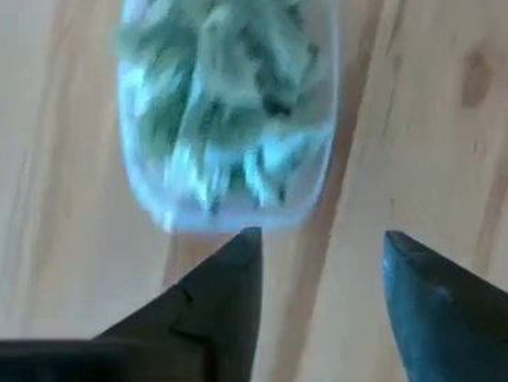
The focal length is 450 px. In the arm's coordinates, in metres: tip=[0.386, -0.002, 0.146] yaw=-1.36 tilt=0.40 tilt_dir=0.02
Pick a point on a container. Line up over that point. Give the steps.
Container: at (175, 209)
Where the gripper would land: (286, 221)
Error right in the picture ≈ -0.053 m
Error up in the picture ≈ 0.008 m
Picture right, in the arm's axes = (cos(yaw), sin(yaw)) = (cos(-1.36), sin(-1.36)) = (0.209, -0.978)
Picture up, in the arm's axes = (-sin(yaw), cos(yaw)) = (0.978, 0.209)
Move = error right × picture right + error up × picture up = -0.053 × (0.209, -0.978) + 0.008 × (0.978, 0.209) = (-0.003, 0.054) m
Target = tip + move = (0.386, -0.002) + (-0.003, 0.054) = (0.383, 0.052) m
Distance to move = √((-0.003)² + 0.054²) = 0.054 m
Already lined up (within 0.02 m)? 0.054 ≥ 0.02, so no
